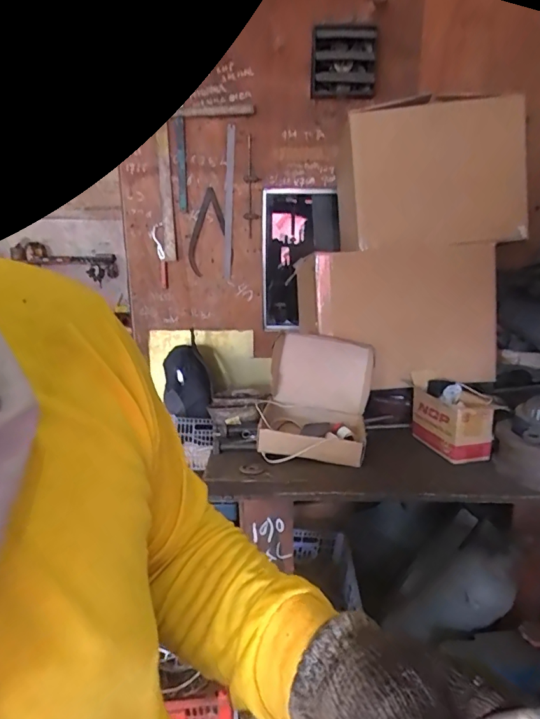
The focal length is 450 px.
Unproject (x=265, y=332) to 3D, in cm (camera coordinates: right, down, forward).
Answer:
(-2.1, -12.1, 202.1)

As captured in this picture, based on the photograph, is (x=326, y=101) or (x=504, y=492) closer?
(x=504, y=492)

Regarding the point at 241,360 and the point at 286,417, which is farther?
the point at 241,360

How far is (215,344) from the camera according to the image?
199.4 cm

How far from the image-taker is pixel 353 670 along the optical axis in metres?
0.22

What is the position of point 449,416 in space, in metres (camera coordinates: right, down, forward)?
(0.458, 0.145, 1.154)

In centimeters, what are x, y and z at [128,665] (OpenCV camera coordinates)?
(-6.1, 13.2, 19.5)

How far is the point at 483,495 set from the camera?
1.01 meters

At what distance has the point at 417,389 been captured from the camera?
4.282 ft

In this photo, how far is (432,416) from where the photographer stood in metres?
1.21

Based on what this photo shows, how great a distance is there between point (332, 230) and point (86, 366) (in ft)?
6.34

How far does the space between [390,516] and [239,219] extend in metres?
1.30

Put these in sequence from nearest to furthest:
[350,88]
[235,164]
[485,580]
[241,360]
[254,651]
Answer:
1. [254,651]
2. [485,580]
3. [350,88]
4. [235,164]
5. [241,360]

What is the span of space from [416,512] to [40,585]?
1.62 metres

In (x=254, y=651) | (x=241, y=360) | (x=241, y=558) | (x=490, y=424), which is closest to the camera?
(x=254, y=651)

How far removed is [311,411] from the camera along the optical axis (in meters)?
1.33

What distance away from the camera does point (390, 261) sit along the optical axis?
1.69m

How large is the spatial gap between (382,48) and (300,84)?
12.65 inches

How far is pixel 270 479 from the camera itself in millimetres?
1063

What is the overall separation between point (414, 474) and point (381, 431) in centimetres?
28.4

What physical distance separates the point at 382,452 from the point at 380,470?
0.426 ft

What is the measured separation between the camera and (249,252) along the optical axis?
1898 mm

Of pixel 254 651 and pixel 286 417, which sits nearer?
pixel 254 651
